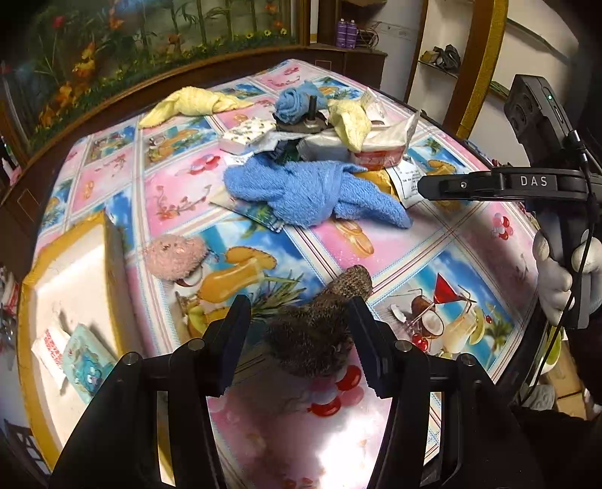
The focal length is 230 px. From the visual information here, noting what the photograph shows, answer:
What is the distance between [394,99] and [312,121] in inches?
12.06

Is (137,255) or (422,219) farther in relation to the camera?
(422,219)

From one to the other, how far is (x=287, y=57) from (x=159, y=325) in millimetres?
1500

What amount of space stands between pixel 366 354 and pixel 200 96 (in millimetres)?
466

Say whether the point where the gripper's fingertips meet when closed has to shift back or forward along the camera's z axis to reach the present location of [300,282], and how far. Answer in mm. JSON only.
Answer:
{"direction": "forward", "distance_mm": 59}

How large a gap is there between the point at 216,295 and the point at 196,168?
0.606 ft

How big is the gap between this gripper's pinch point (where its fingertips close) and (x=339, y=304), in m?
0.026

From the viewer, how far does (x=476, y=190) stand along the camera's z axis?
0.423ft

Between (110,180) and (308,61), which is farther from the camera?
(308,61)

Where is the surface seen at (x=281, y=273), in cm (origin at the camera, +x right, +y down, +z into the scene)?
(-1.3, 2.3, 19.4)

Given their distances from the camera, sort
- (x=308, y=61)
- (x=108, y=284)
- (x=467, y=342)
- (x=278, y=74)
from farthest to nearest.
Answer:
(x=308, y=61) > (x=278, y=74) > (x=467, y=342) > (x=108, y=284)

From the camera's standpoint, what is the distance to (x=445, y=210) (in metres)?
0.240

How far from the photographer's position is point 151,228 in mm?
219

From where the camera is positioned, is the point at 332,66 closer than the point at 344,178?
No

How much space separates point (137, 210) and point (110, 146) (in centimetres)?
28.0

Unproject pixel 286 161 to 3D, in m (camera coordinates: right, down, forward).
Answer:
(-0.010, -0.076, 0.200)

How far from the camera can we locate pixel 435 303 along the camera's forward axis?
0.582ft

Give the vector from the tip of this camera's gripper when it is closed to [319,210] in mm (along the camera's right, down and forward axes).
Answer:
(18, -64, 60)

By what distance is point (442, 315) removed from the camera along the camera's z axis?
170mm

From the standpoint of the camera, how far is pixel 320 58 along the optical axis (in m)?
1.104

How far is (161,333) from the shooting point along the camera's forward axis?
159mm

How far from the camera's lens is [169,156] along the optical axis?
296 millimetres

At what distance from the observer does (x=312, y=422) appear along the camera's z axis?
0.418 ft

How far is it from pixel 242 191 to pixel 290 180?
4.4cm

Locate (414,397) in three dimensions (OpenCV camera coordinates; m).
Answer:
(0.034, 0.045, 0.051)

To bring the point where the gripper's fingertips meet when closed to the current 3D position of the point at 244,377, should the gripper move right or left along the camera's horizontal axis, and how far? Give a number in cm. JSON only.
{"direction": "left", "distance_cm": 3.9}

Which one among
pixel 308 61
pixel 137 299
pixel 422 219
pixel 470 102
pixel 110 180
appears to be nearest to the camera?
pixel 137 299
